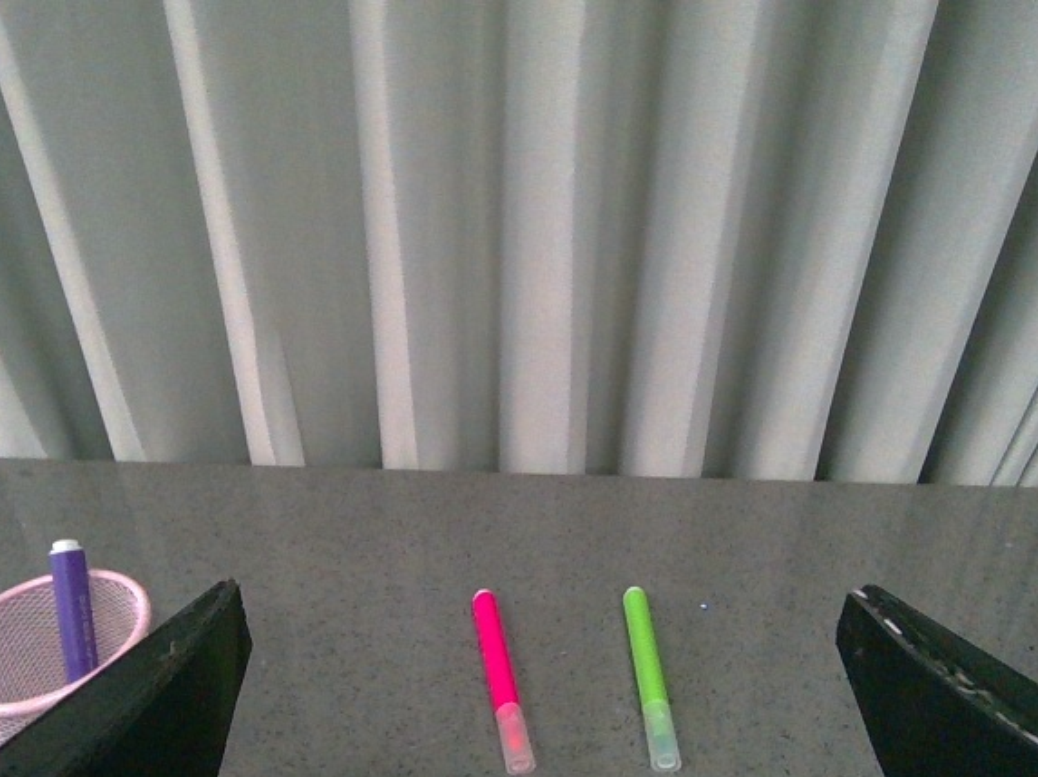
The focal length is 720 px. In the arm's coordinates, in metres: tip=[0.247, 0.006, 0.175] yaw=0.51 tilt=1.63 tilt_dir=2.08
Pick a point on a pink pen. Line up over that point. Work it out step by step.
Pink pen: at (497, 665)
Going straight down, the gripper lands: below the picture
Offset right in the picture ~ -0.001 m
Offset up in the picture ~ 0.246 m
Picture right, in the arm's axes = (cos(yaw), sin(yaw)) = (cos(0.51), sin(0.51)) = (0.873, 0.488)
Picture up, in the arm's axes = (-sin(yaw), cos(yaw)) = (-0.488, 0.873)
Move = offset right * picture right + offset up * picture up = -0.001 * (0.873, 0.488) + 0.246 * (-0.488, 0.873) = (-0.121, 0.214) m
Target = tip + move = (0.247, 0.006) + (-0.121, 0.214) = (0.126, 0.220) m
Distance to move = sqrt((-0.121)**2 + 0.214**2) = 0.246 m
Lined up to begin with (within 0.02 m)? 0.246 >= 0.02, so no
